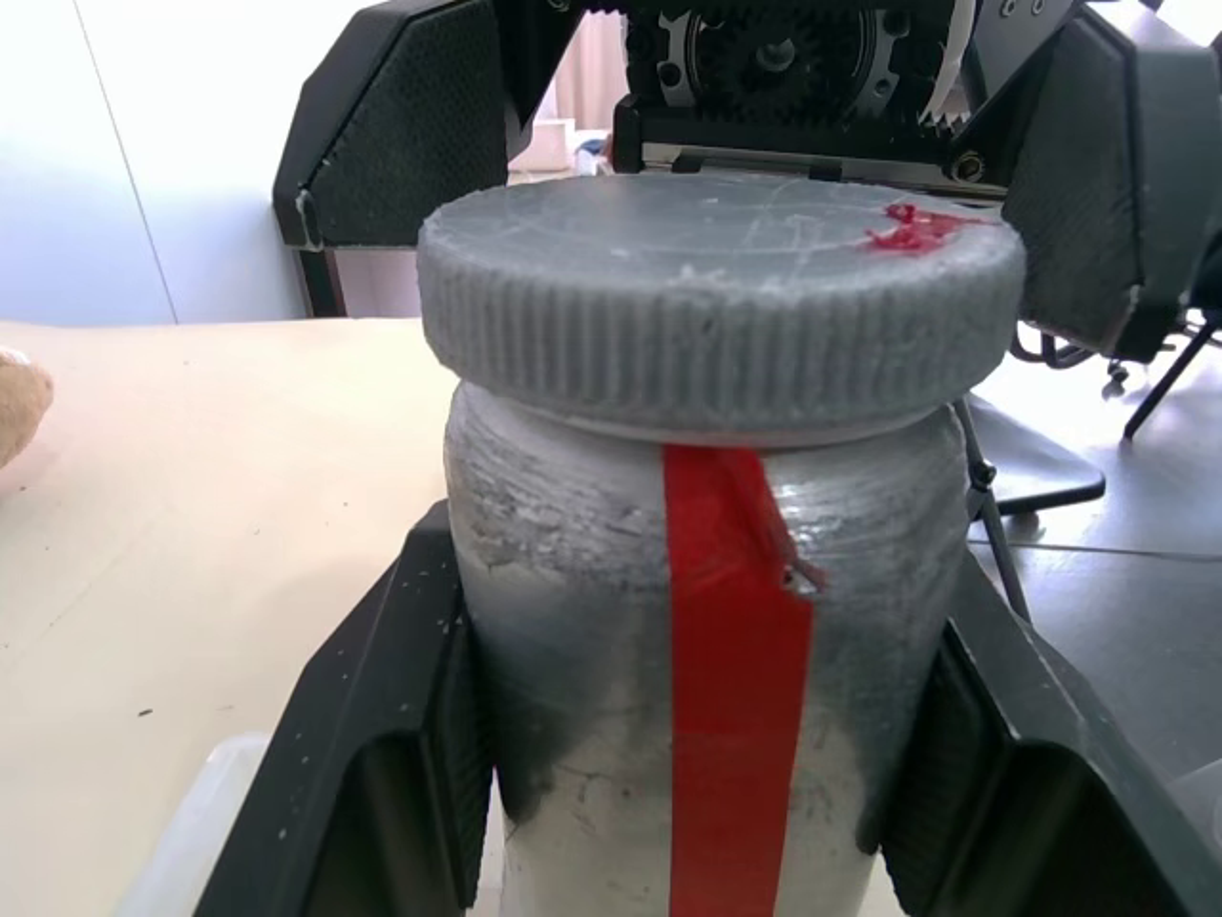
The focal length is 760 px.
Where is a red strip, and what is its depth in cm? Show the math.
Location: (739, 629)
Endpoints: (673, 682), (805, 680)
Size in the image = √((805 − 673)² + (682 − 680)²) = 132 px
True size ≈ 1.0 cm
Distance from the camera = focal length × true size ÷ size in the image = 760 × 1.0 ÷ 132 = 5.8 cm
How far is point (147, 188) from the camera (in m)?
0.94
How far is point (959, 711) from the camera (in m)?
0.06
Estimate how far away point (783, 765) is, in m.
0.06
